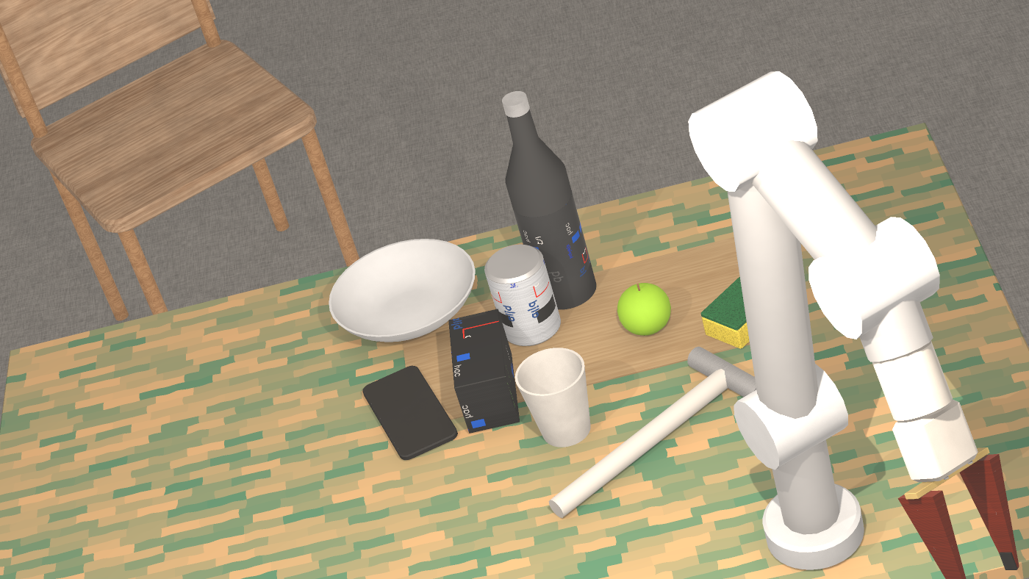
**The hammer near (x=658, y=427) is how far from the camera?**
about 2.53 m

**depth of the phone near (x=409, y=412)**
about 2.67 m

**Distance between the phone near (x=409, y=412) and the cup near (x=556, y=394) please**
about 0.24 m

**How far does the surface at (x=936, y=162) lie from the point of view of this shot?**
about 2.83 m

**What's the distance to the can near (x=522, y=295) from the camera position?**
about 2.68 m

